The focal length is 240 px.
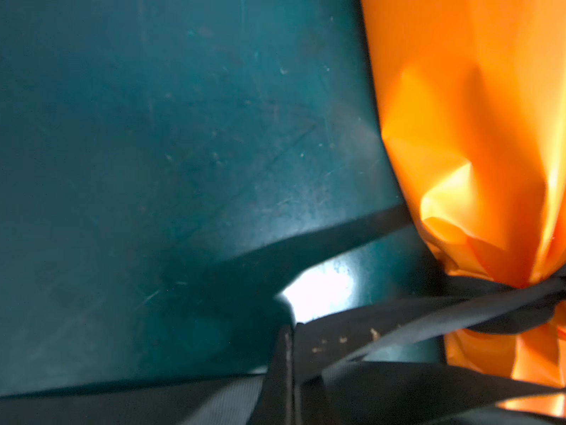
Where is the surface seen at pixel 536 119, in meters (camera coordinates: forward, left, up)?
(0.065, -0.073, 0.025)

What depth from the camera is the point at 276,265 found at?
0.093 meters

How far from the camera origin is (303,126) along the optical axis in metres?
0.087

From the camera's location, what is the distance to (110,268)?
7.5cm

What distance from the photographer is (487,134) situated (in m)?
0.075

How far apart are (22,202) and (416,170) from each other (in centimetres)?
12.7

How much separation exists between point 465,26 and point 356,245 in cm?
7.7

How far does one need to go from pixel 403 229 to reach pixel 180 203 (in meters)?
0.096

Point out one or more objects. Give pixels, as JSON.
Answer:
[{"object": "ribbon", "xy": [414, 323]}]

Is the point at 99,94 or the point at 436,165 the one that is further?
the point at 436,165

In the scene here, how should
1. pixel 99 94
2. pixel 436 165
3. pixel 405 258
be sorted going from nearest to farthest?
pixel 99 94 → pixel 436 165 → pixel 405 258

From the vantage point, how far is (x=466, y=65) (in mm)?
70

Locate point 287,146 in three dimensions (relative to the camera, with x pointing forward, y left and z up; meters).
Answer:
(0.086, -0.002, 0.023)

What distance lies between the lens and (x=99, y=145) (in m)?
0.069

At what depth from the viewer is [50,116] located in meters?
0.065

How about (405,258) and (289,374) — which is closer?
(289,374)

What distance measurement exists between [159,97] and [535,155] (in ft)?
0.375

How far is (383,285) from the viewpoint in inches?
4.39
